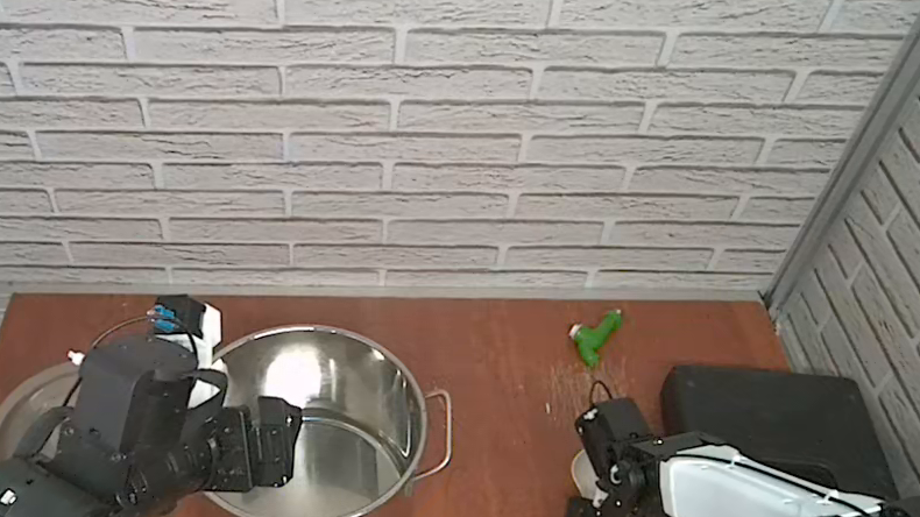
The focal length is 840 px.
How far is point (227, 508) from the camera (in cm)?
81.6
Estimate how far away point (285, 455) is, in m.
0.627
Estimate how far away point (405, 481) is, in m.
0.838
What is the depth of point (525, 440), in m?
1.068
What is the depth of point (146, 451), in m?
0.519
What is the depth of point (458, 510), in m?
1.011
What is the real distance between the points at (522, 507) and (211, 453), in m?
0.523
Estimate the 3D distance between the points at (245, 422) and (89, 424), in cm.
13.5
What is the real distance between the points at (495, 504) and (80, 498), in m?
0.632
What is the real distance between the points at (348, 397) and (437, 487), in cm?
17.0
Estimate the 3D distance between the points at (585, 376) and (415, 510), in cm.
32.1
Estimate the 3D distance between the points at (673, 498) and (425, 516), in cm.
36.1
